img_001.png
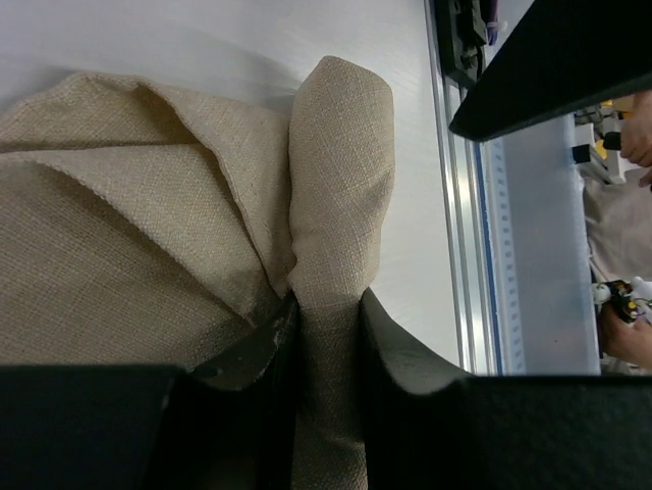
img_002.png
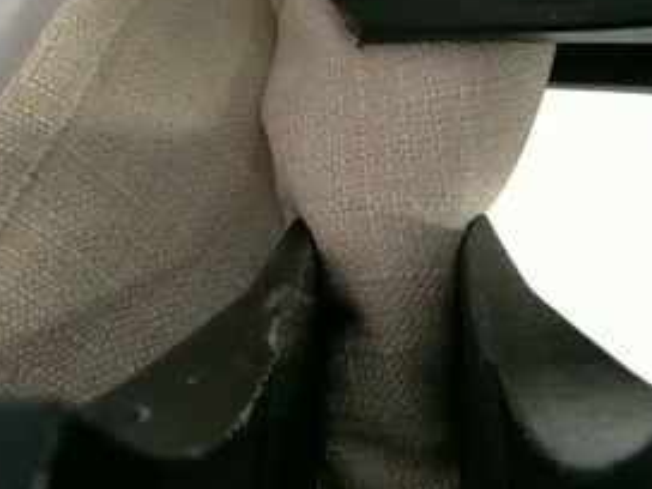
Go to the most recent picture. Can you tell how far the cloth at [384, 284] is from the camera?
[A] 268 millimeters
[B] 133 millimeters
B
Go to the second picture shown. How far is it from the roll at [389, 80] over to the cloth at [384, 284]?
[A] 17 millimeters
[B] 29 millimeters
B
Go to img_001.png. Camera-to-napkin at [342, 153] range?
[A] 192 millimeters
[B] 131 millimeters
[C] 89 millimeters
B
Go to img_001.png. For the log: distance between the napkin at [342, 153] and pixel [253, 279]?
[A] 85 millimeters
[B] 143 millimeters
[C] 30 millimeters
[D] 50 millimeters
D
